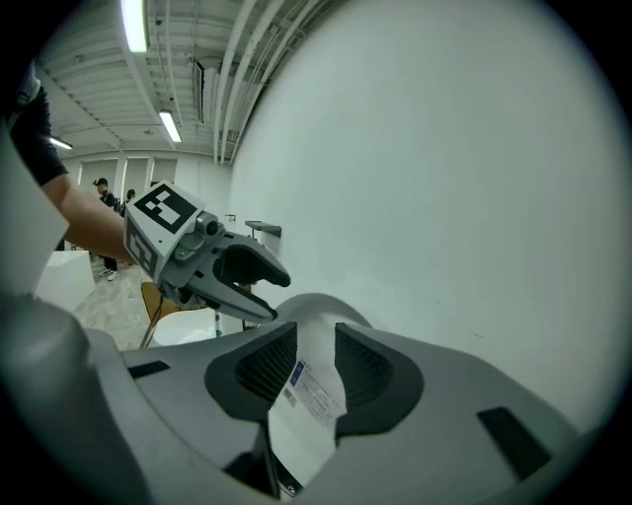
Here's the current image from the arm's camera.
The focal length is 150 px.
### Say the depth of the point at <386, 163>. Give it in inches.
9.1 inches

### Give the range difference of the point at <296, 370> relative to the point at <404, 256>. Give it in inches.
2.4 inches

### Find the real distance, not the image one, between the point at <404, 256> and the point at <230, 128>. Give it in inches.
127.3 inches

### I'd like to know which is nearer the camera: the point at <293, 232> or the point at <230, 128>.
the point at <293, 232>

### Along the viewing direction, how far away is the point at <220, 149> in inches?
113.2 inches

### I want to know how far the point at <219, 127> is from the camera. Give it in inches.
76.8 inches

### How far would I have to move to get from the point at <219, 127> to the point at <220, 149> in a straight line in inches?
44.2 inches

